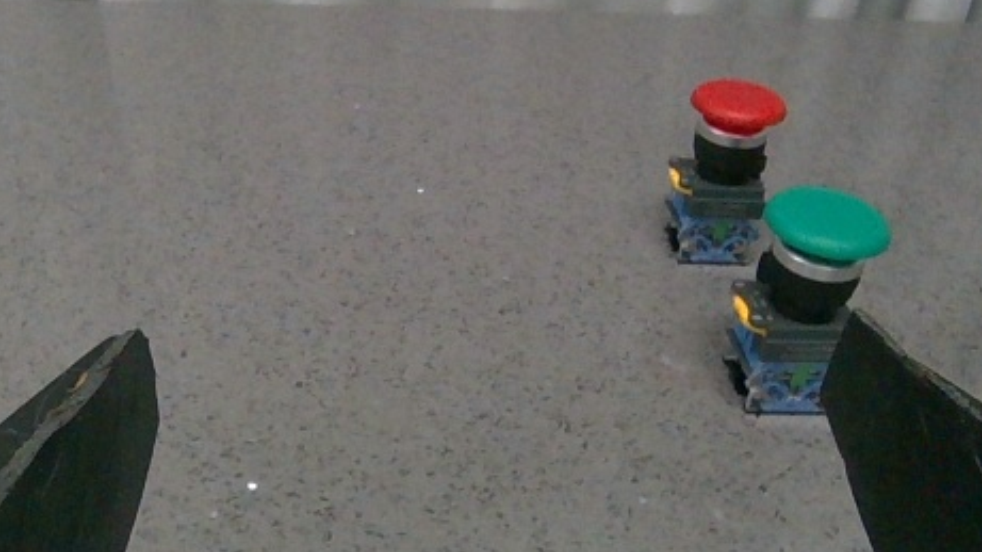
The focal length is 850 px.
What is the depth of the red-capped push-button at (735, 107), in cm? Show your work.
Real size ≈ 3.5 cm
Edge pixels: (695, 107), (784, 107)
Apparent size = 784 - 695 = 89 px
Depth = focal length * real size / apparent size = 850 * 3.5 / 89 = 33.4 cm
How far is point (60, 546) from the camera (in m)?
0.077
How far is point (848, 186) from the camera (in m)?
0.444
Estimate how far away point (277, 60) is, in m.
0.582
